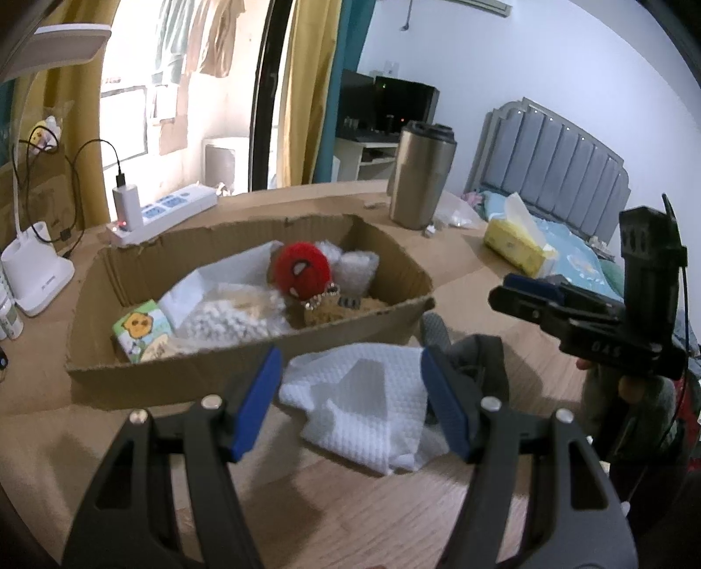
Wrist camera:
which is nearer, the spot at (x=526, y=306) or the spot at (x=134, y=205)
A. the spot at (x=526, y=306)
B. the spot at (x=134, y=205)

A.

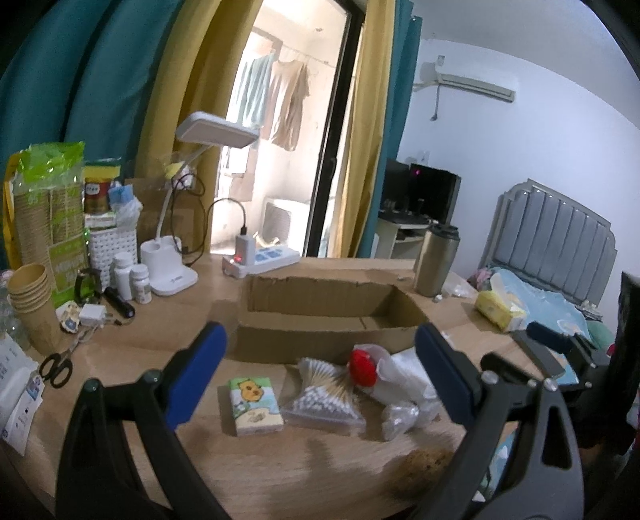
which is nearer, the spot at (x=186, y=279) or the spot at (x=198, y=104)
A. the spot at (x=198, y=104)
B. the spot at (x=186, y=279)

B.

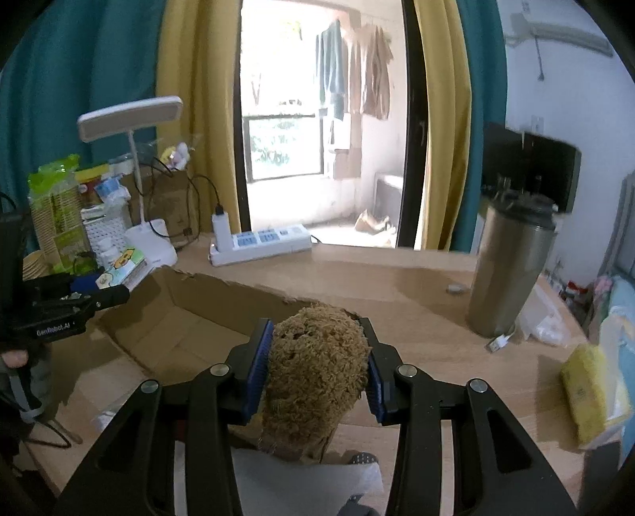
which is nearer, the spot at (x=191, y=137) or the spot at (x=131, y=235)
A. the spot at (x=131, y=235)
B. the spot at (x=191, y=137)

A.

